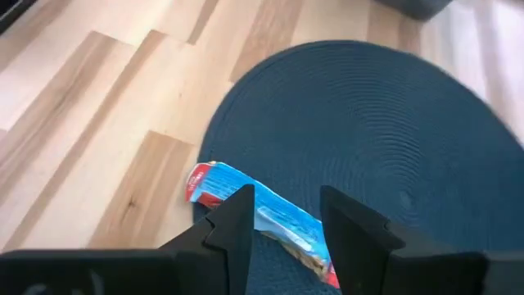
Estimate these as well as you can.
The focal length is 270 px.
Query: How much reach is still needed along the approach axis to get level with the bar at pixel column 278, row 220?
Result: 6.4 centimetres
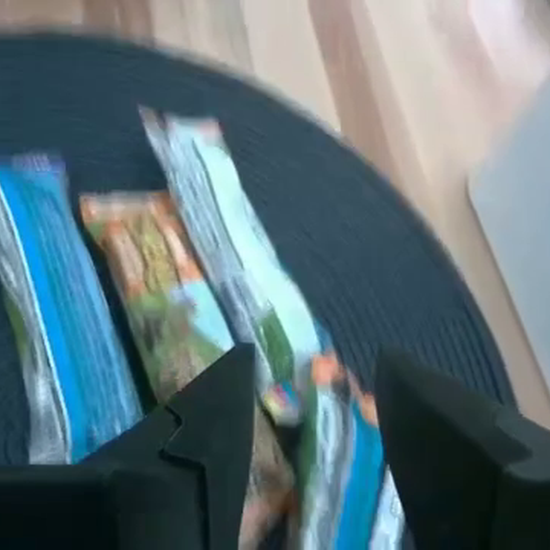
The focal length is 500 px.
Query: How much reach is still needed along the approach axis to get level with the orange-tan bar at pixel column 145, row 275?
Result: 7.2 centimetres
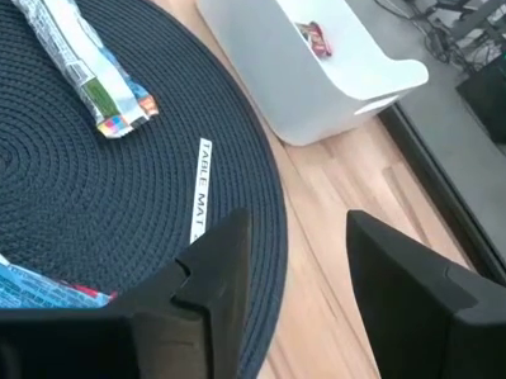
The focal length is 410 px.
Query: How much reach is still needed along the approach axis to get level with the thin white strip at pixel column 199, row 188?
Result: 16.3 centimetres
